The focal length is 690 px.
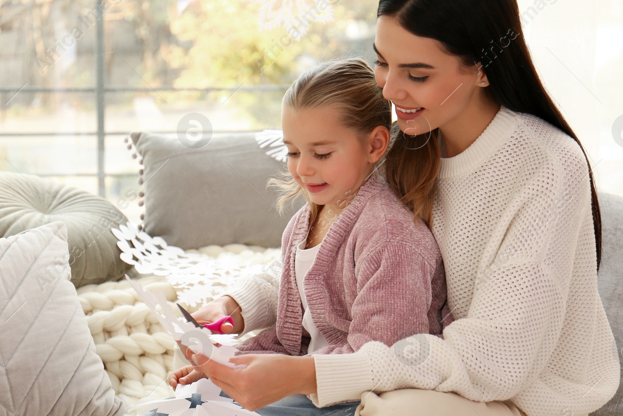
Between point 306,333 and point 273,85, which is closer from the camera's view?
point 306,333

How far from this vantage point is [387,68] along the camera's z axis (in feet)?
3.45

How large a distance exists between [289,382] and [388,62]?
482mm

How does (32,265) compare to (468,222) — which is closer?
(468,222)

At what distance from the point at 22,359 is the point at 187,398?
0.36m

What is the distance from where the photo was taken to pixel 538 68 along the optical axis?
6.08 ft

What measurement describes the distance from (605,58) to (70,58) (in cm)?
222

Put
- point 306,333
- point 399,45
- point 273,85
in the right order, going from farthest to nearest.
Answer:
point 273,85
point 306,333
point 399,45

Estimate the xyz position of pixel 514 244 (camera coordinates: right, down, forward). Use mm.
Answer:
(292, 53, 996)

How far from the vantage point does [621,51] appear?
1.78m

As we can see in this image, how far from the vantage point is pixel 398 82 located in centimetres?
101

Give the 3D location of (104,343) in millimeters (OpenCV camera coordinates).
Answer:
(-437, 285, 1443)

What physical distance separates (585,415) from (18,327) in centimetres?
99

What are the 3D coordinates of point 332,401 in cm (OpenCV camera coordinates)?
(3, 27, 95)

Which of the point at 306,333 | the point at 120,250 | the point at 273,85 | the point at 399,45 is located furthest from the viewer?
the point at 273,85

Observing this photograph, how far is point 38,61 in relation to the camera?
297 centimetres

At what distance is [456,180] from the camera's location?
1.10 m

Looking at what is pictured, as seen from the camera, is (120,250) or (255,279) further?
(120,250)

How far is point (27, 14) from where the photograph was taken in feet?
9.48

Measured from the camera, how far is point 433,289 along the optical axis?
43.7 inches

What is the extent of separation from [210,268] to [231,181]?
10.8 inches

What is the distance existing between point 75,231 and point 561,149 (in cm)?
104

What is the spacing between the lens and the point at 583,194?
102 centimetres
